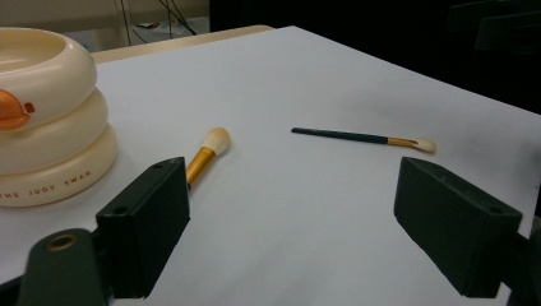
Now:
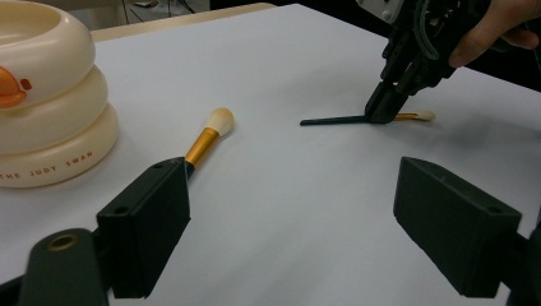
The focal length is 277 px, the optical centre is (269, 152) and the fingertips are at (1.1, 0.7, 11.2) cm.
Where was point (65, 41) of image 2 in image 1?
[69, 66]
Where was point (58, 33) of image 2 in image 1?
[62, 59]
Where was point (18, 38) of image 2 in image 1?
[22, 64]
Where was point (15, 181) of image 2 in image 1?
[14, 200]
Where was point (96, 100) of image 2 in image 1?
[96, 120]
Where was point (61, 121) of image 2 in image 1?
[62, 142]
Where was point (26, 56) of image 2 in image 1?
[31, 81]
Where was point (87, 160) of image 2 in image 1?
[85, 179]
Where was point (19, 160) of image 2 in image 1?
[19, 179]
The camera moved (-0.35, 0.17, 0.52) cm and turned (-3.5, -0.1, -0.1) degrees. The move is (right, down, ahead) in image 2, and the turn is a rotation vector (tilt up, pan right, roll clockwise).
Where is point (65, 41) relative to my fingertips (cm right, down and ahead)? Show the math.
Match in image 1: (69, 66)
Lens distortion: small
Without the rotation = (69, 66) rotated by (3.5, 0.1, 0.1) degrees = (66, 47)
Shift in y = 47 - 41 = 6 px, too small to triangulate
Estimated depth ≈ 16.5 cm
Right of the camera ≈ -12.3 cm
Down from the camera ≈ -6.7 cm
From the fingertips = (right, down, depth) - fingertips = (-12.3, -6.7, 16.5) - (1.1, 0.7, 11.2) = (-13.4, -7.4, 5.3) cm
Between the fingers? no
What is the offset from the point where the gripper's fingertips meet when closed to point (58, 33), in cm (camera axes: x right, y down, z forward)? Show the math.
Match in image 1: (62, 59)
Lens distortion: small
Without the rotation = (62, 59) rotated by (3.5, 0.1, 0.1) degrees = (58, 40)
Shift in y = 40 - 33 = 7 px, too small to triangulate
Estimated depth ≈ 16.4 cm
Right of the camera = (x - centre x) * depth / focal length = (58 - 269) * 16.4 / 277 = -12.5 cm
Down from the camera = (y - centre y) * depth / focal length = (33 - 152) * 16.4 / 277 = -7.0 cm
From the fingertips = (right, down, depth) - fingertips = (-12.5, -7.0, 16.4) - (1.1, 0.7, 11.2) = (-13.6, -7.7, 5.2) cm
Between the fingers? no
